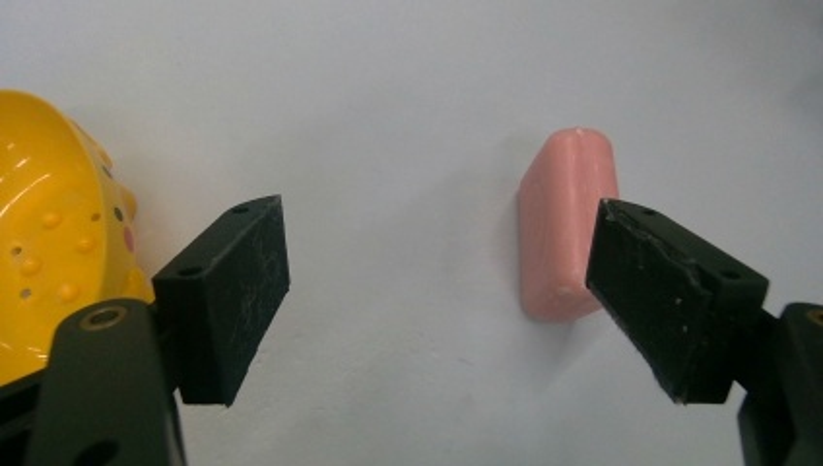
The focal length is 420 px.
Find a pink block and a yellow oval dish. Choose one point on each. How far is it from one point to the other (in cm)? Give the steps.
Pink block: at (569, 179), depth ≈ 17.0 cm
Yellow oval dish: at (70, 266), depth ≈ 17.5 cm
Gap in the image plane ≈ 21.0 cm
Depth gap = 17.5 - 17.0 = 0.5 cm
Distance = √(gap in the image plane² + depth gap²) = √(21.0² + 0.5²) = 21.0 cm
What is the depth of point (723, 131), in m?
0.256
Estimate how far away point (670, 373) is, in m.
0.079
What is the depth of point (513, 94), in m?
0.257
